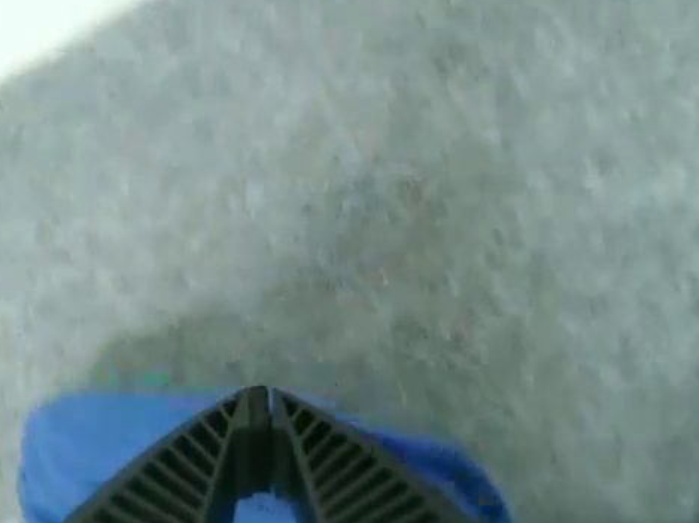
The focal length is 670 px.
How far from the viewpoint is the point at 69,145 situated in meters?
0.26

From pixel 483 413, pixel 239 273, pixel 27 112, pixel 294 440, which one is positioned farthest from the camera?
pixel 27 112

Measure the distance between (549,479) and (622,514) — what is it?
0.02 m

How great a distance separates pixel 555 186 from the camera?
0.23 m

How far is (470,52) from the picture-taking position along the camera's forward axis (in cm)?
24.8

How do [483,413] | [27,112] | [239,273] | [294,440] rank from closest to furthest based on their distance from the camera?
[294,440]
[483,413]
[239,273]
[27,112]

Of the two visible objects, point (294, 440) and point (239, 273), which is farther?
point (239, 273)

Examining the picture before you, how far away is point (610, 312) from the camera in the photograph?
215 mm

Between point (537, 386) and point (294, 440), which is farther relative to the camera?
point (537, 386)

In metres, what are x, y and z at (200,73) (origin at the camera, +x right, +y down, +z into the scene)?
(-0.057, -0.072, 0.259)

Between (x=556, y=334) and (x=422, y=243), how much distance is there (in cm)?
5.2

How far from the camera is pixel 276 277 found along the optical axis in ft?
0.76

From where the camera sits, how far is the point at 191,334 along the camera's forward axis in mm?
229

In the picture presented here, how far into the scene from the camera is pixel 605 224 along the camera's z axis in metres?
0.22

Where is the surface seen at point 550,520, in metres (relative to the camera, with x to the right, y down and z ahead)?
(0.059, 0.077, 0.200)

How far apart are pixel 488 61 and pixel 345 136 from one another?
5.7cm

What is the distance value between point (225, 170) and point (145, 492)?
6.42 inches

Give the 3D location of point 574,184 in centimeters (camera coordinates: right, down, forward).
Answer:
(7.4, -2.5, 22.9)

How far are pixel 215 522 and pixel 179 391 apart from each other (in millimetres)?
129

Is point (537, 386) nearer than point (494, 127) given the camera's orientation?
Yes

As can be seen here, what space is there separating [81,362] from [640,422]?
0.18 meters

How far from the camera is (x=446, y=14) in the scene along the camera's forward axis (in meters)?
0.25

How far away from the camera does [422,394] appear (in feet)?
0.70
